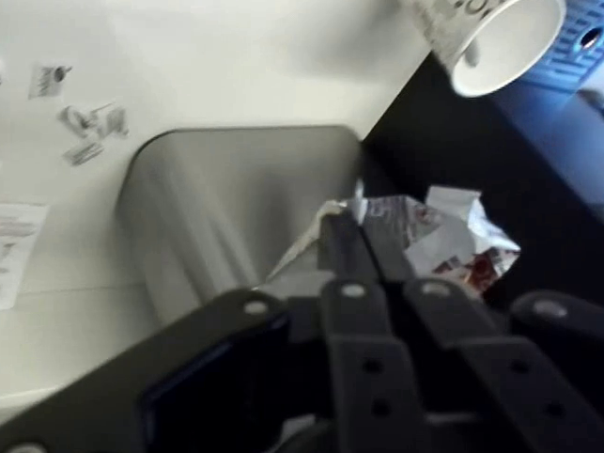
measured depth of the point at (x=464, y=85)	20 in
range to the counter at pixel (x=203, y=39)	19 in
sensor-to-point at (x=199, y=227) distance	20 in
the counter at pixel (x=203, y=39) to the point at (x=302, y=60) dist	4 in
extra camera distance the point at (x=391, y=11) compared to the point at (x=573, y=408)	18 in
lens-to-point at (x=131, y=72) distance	19 in
